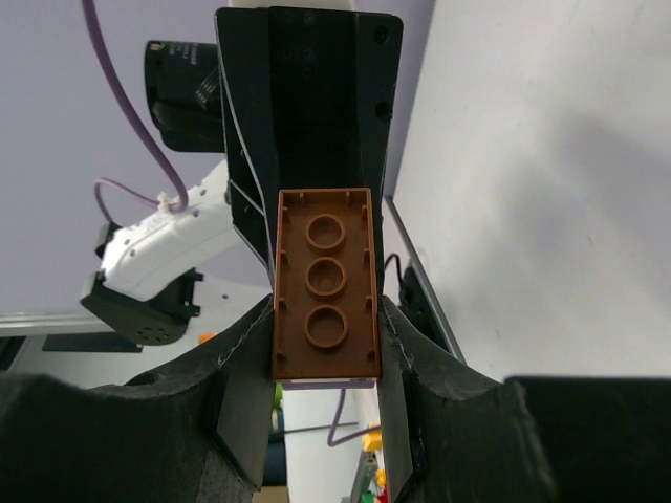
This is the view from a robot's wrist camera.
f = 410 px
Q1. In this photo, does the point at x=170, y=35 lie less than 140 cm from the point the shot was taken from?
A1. Yes.

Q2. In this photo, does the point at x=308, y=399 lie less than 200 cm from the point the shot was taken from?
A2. No.

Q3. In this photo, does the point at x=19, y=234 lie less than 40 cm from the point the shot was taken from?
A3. No.

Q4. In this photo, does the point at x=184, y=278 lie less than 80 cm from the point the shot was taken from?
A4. Yes.

